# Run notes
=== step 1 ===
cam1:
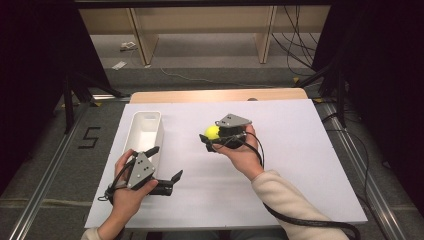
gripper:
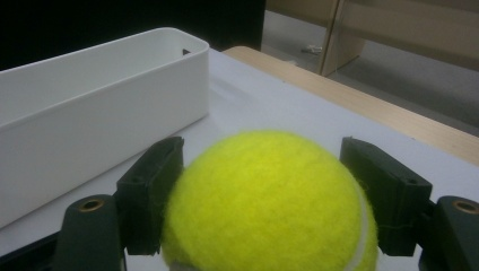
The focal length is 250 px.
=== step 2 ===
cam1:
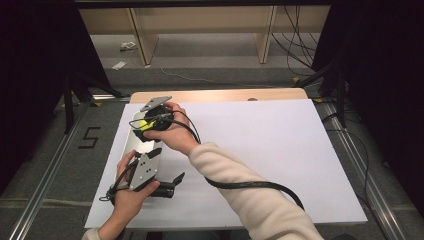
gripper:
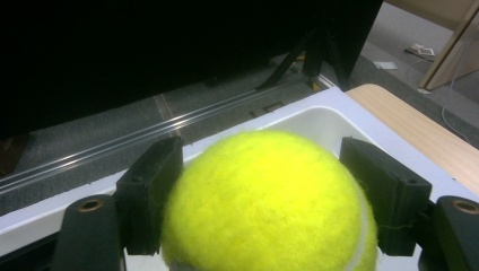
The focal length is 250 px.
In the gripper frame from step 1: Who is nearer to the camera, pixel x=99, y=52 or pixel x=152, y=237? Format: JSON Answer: {"result": "pixel x=152, y=237"}
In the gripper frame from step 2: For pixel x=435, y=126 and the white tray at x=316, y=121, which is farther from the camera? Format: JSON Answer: {"result": "pixel x=435, y=126"}
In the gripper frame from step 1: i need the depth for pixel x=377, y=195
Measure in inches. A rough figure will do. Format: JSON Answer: {"result_in": 3}
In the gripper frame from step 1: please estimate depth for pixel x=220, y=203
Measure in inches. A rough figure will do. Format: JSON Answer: {"result_in": 3}
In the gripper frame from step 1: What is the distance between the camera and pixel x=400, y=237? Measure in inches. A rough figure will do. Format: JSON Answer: {"result_in": 3}
